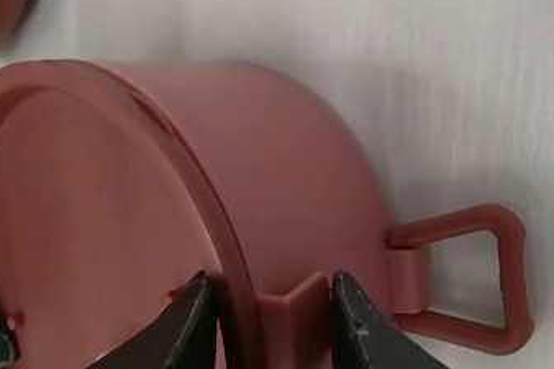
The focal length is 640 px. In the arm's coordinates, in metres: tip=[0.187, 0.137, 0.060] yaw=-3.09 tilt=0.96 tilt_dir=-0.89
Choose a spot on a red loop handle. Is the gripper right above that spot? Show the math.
Red loop handle: pixel (495, 218)
Spot straight below the gripper: (274, 278)
Offset right in the image ≈ 0.035 m
Offset up in the image ≈ 0.012 m
Image right, in the arm's axes = (cos(yaw), sin(yaw)) = (cos(-3.09), sin(-3.09)) = (-0.999, -0.052)
Image up, in the arm's axes = (-sin(yaw), cos(yaw)) = (0.052, -0.999)
Move = offset right × image right + offset up × image up = 0.035 × (-0.999, -0.052) + 0.012 × (0.052, -0.999) = (-0.034, -0.014) m
New position = tip + move = (0.187, 0.137) + (-0.034, -0.014) = (0.153, 0.123) m
Length of the move = √((-0.034)² + (-0.014)²) = 0.037 m
Lined up (within 0.02 m)? 0.037 ≥ 0.02, so no
